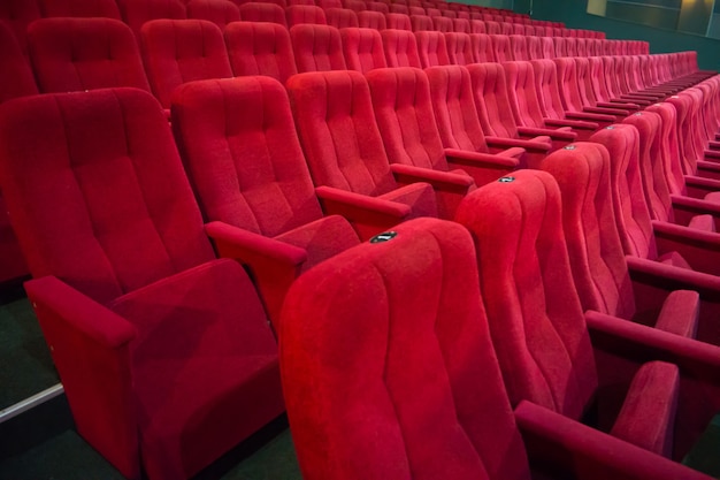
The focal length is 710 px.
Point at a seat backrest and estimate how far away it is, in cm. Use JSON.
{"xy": [531, 291], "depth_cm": 174.2}
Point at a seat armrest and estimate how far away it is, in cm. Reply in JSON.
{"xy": [430, 177], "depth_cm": 306.9}
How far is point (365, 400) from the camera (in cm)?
127.6
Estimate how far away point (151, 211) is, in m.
2.187
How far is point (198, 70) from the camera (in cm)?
339.2
